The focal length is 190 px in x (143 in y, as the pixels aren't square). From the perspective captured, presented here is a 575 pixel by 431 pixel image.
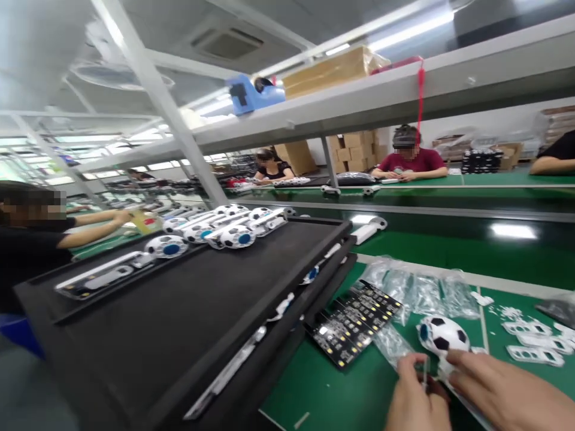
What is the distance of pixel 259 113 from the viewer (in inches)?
18.13

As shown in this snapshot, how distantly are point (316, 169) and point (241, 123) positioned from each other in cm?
576.0

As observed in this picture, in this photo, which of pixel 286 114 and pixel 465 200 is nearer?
pixel 286 114

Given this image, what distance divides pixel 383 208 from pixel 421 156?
692 mm

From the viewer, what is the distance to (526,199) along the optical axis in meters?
0.93

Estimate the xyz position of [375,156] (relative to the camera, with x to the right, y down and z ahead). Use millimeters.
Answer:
(2540, -2301, 5022)

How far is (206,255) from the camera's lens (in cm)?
45.1

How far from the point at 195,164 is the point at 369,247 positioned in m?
0.69

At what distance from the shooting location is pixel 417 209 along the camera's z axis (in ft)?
3.25

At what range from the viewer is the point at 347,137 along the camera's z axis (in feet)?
14.39

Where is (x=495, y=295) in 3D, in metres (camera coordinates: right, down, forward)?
(0.392, 0.208, 0.278)

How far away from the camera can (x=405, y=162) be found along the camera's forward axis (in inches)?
51.35

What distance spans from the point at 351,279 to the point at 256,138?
5.760 ft

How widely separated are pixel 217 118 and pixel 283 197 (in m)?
1.88

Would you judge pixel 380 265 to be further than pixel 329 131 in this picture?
No

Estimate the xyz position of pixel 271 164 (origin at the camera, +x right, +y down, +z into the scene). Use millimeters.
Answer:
(-156, -745, 2175)

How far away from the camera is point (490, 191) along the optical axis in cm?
100.7

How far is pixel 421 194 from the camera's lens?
1.31m

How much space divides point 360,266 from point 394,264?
86 millimetres

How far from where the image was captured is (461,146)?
15.195 ft

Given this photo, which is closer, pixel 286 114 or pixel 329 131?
pixel 286 114
